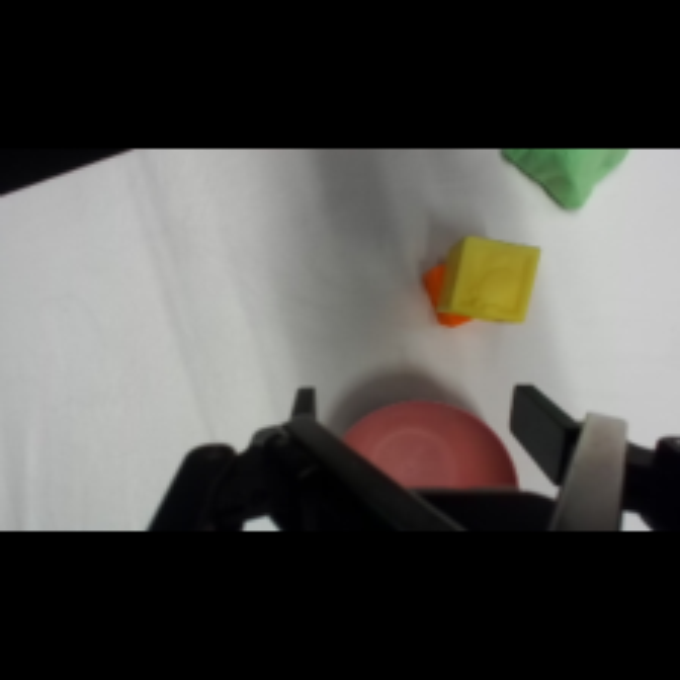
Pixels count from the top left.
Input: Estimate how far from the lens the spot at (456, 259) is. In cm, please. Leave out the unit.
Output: 27.7
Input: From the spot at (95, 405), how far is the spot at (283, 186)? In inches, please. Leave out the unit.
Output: 12.0
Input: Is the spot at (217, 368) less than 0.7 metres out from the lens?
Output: Yes
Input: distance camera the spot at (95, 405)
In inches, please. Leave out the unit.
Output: 15.5
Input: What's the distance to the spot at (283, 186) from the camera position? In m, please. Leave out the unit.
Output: 0.370
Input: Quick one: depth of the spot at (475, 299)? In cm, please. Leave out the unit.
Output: 26.9
